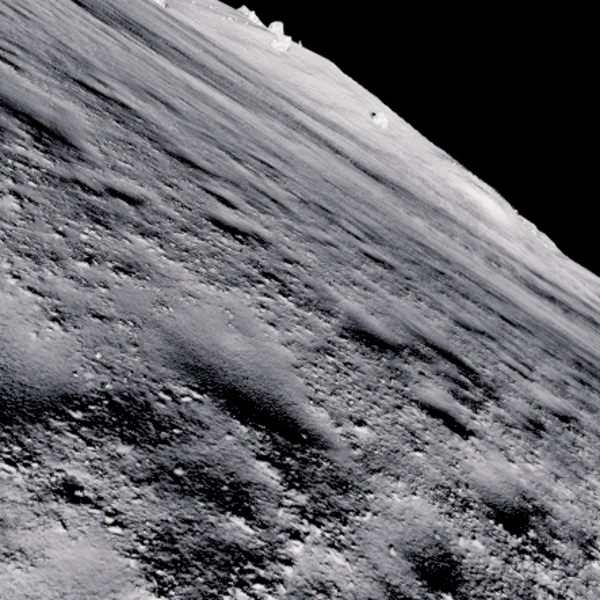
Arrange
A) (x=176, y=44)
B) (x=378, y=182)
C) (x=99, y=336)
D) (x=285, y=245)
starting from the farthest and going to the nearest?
(x=176, y=44) > (x=378, y=182) > (x=285, y=245) > (x=99, y=336)

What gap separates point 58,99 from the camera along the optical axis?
5.75m

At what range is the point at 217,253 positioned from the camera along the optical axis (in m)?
4.51

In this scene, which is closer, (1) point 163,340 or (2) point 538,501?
(1) point 163,340

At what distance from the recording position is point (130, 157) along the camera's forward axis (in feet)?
17.9

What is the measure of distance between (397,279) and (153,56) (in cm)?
1437

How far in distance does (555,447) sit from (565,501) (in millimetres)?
1332

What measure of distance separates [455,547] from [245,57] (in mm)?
77922

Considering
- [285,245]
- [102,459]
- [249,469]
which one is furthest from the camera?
[285,245]

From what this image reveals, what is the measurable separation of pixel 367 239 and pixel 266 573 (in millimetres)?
8849

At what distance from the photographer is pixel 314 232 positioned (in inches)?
307

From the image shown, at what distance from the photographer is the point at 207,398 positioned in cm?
259

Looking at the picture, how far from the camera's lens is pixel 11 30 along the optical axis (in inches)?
292

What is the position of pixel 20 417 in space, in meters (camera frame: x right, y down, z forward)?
(-1.21, 0.51, 1.78)

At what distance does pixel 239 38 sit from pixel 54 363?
88.9m

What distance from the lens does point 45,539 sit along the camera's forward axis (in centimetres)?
146

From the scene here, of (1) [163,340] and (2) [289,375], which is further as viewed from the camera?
(2) [289,375]

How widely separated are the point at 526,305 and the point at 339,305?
1462cm

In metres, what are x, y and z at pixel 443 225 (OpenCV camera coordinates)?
(9.52, -4.96, 29.93)

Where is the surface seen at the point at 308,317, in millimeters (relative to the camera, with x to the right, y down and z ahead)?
(73, 184, 4495)

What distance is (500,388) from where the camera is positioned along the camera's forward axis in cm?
634

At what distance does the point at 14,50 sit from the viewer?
6.46 m

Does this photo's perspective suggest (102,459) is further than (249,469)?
No
